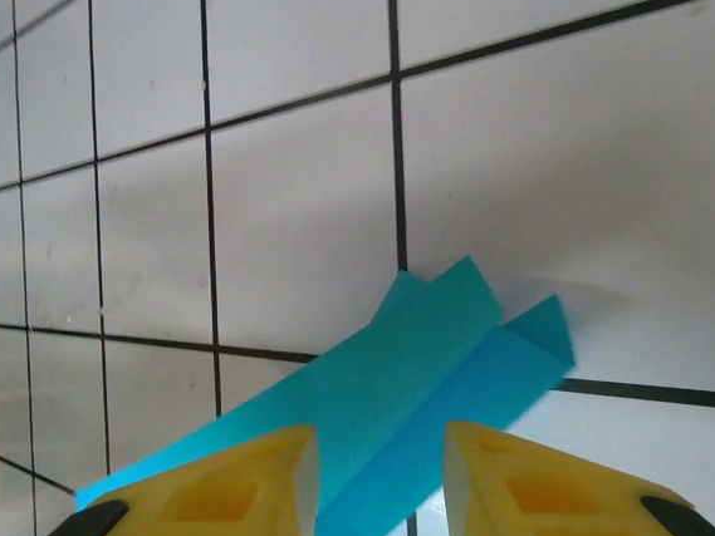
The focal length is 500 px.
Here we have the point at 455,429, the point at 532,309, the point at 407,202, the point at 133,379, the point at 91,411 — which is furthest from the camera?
the point at 91,411

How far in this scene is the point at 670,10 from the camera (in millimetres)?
122

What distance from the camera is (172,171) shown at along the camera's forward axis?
0.24 m

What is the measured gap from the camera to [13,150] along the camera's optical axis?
0.35 metres

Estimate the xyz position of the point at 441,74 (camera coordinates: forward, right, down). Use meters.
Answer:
(0.159, 0.027, -0.062)

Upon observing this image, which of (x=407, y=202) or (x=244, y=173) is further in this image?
(x=244, y=173)

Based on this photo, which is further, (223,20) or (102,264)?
(102,264)

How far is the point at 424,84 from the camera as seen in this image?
16.3cm

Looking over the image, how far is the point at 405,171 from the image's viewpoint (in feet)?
0.55

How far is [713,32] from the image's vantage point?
0.385 feet

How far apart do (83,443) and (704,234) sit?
0.33 meters

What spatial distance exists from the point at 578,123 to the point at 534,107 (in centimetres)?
1.4

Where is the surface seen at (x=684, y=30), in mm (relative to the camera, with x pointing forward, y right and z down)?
(121, 82, -59)

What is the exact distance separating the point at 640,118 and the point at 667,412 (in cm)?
7.7

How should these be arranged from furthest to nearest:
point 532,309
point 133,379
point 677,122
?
point 133,379, point 532,309, point 677,122

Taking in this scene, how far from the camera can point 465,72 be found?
15.4 centimetres

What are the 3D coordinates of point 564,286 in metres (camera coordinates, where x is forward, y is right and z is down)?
(0.139, 0.059, 0.005)

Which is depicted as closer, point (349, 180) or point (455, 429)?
point (455, 429)

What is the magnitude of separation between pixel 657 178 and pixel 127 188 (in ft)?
0.81

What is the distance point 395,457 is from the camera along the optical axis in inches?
5.71

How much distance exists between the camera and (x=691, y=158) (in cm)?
12.1

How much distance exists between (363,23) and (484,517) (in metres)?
0.17
